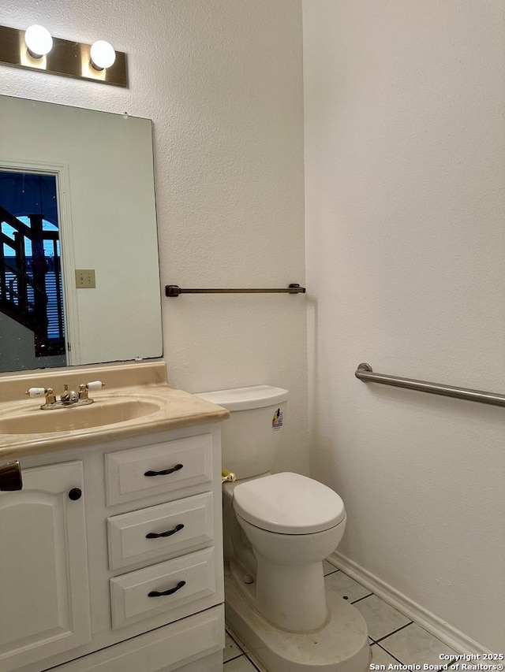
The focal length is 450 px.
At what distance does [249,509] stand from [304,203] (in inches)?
52.0

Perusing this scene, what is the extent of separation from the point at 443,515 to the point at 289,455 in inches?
29.4

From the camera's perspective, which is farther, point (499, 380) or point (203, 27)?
point (203, 27)

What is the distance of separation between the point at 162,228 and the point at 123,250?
0.18 meters

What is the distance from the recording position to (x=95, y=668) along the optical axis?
1145 mm

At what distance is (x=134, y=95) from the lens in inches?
63.6

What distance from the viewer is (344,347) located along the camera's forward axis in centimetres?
184

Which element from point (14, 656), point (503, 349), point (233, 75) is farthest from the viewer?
point (233, 75)

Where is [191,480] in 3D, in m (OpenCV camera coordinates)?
(-0.17, 0.40, 1.25)

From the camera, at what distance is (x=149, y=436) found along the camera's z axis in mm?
1183

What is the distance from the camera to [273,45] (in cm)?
190

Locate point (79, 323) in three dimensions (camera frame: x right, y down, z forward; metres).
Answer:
(-0.60, -0.04, 1.55)

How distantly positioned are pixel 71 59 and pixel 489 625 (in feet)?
7.22

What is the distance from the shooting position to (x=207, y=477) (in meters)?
1.28

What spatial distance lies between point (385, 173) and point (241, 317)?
777mm

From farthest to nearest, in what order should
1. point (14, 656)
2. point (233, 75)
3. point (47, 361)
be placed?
point (233, 75) → point (47, 361) → point (14, 656)

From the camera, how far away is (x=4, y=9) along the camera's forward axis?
1.40 m

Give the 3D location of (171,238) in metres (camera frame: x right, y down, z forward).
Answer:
(-0.31, -0.37, 1.71)

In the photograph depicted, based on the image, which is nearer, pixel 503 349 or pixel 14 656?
pixel 14 656

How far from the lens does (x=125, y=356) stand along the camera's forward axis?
64.1 inches

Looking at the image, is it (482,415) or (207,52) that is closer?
(482,415)

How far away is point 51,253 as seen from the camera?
1.50 meters

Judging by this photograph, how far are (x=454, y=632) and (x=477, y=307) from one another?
40.0 inches
